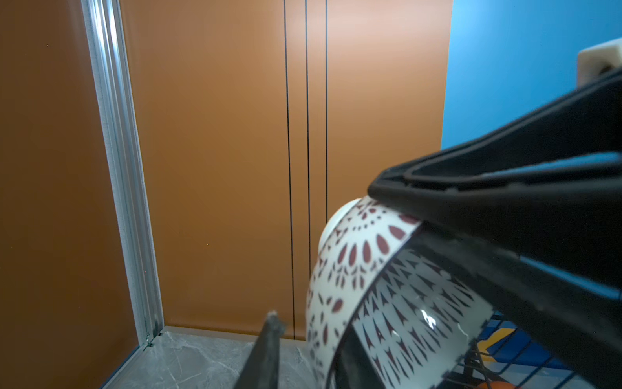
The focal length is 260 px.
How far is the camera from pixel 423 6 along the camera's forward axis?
418mm

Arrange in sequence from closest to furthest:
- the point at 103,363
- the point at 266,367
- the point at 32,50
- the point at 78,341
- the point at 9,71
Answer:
the point at 266,367, the point at 9,71, the point at 32,50, the point at 78,341, the point at 103,363

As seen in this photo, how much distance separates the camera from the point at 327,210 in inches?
20.78

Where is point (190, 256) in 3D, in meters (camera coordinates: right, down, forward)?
(-0.271, 0.129, 0.598)

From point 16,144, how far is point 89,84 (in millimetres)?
155

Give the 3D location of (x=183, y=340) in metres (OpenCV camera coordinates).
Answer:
(-0.275, 0.291, 0.580)

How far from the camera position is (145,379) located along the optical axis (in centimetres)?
49.7

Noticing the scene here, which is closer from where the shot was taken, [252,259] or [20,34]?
[20,34]

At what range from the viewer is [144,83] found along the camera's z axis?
511mm

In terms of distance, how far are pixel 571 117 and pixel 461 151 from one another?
26 millimetres

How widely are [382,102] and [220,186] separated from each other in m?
0.35

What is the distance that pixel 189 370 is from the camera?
516 mm

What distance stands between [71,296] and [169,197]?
221 mm

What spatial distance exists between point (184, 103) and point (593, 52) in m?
0.56

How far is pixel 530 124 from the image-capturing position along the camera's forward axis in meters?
0.07

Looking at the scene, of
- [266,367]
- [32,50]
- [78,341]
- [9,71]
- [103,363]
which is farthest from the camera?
[103,363]

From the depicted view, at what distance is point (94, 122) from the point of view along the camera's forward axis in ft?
1.58

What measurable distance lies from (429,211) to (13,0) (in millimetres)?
591

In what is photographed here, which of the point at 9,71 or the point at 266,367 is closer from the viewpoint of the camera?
the point at 266,367

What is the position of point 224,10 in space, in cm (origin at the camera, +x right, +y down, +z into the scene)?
(-15.7, -31.0, 45.8)

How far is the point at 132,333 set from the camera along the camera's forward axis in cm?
60.2

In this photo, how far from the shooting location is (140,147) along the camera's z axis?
0.55 m
